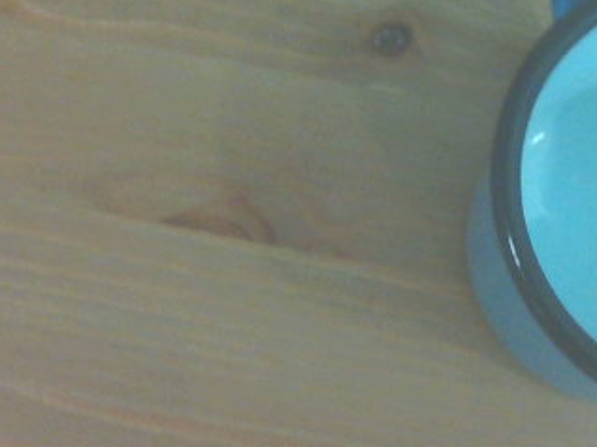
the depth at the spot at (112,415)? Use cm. 29.1 centimeters
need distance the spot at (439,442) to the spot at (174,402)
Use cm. 6.8 centimeters
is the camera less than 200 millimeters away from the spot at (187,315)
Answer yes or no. no
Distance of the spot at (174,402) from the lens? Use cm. 29.1 centimeters
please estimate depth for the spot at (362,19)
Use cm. 31.0 centimeters
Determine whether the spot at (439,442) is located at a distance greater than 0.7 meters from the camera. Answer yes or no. no
